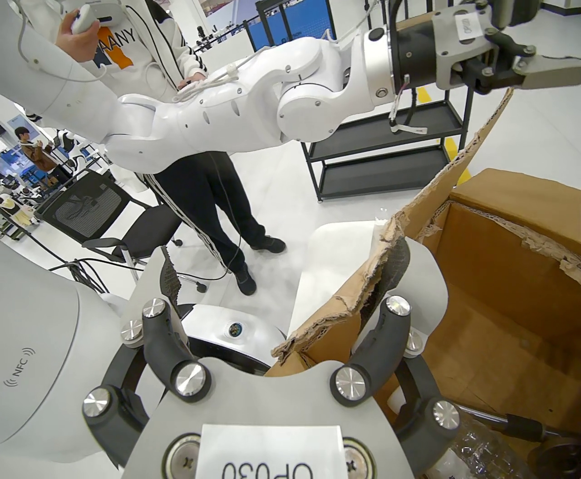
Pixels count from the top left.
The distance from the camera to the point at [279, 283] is 1191 millimetres.
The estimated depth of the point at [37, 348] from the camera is 221 millimetres.
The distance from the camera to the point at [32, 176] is 3016 millimetres.
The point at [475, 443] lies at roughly 194 millimetres from the camera.
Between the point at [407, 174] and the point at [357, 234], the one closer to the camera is the point at [357, 234].
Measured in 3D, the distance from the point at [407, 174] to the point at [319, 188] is 539 millimetres.
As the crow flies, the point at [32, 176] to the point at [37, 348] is 4357 millimetres.
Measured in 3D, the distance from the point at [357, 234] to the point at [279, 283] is 826 millimetres.
